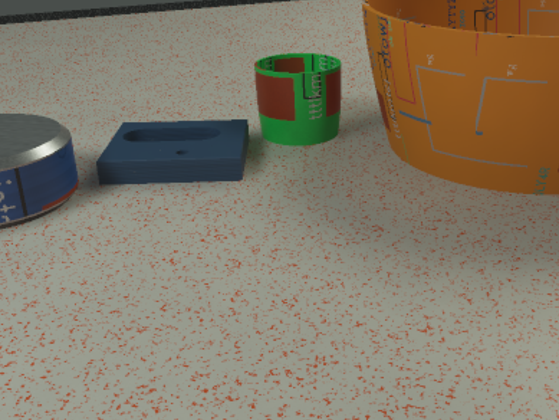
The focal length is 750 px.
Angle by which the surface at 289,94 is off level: 89 degrees
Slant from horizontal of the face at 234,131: 0 degrees
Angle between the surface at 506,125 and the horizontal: 78 degrees
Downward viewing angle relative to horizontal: 25 degrees
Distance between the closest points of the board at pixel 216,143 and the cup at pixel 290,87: 0.3 inches
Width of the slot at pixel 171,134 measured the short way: 0.9 inches
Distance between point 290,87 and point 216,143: 2.2 inches
